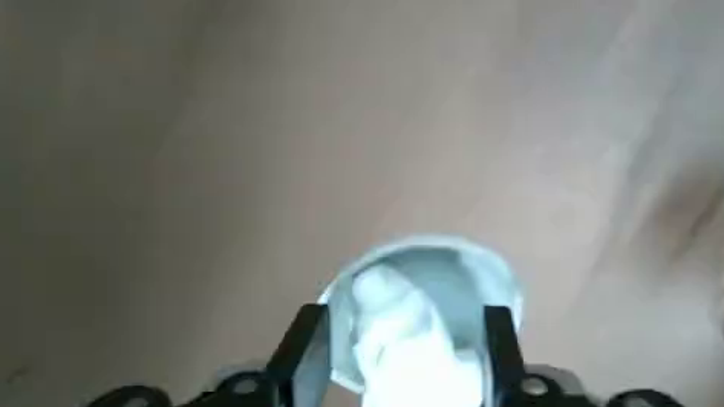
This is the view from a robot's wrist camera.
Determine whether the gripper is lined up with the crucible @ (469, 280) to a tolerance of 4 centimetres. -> yes
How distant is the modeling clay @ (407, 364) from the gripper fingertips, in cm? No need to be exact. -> Estimated at 2 centimetres.
